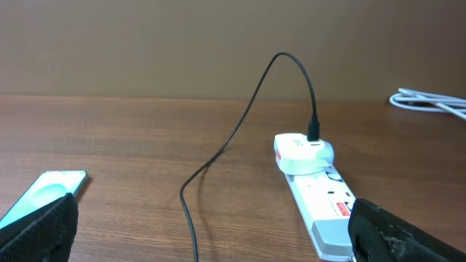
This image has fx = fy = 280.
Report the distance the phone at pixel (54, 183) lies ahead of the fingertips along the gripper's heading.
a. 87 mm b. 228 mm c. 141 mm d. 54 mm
b
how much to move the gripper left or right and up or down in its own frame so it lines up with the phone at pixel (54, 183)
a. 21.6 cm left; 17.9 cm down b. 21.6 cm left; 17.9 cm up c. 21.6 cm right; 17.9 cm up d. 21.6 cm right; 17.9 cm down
a
